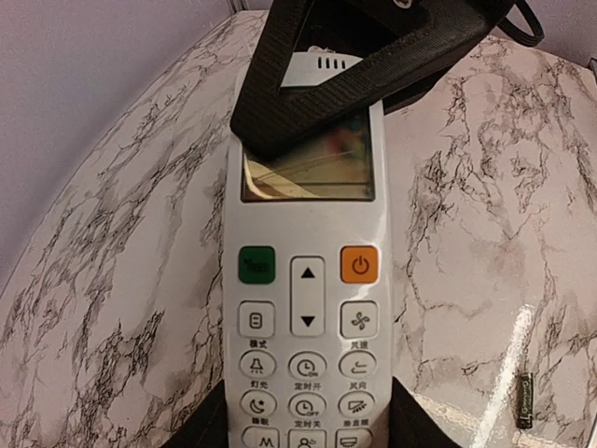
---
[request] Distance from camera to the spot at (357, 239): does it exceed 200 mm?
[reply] nope
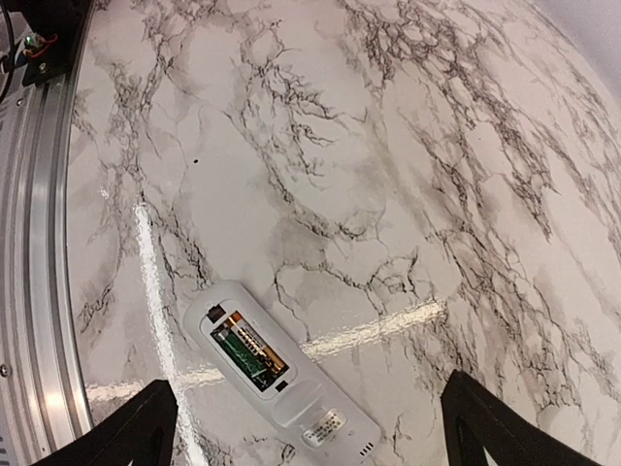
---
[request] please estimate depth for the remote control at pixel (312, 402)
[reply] 171 mm
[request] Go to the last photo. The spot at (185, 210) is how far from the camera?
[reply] 229 mm
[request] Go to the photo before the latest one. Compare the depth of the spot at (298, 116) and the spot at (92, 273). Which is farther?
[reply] the spot at (92, 273)
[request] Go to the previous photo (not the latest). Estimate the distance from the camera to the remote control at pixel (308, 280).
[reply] 80 mm
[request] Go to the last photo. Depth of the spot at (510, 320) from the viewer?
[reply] 212 mm
